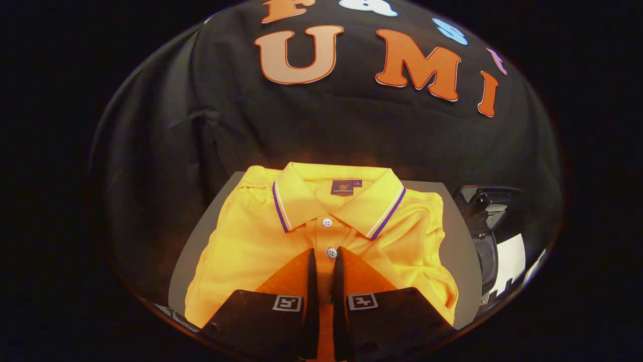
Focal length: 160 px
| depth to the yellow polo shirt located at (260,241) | 18.3 cm |
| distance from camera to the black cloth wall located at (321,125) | 64.2 cm |
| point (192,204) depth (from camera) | 60.1 cm |
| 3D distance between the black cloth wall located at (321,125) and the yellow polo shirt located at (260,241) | 59.4 cm |
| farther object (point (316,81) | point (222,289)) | point (316,81) |
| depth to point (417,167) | 73.5 cm |
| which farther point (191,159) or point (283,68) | point (191,159) |
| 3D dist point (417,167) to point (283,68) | 80.0 cm |
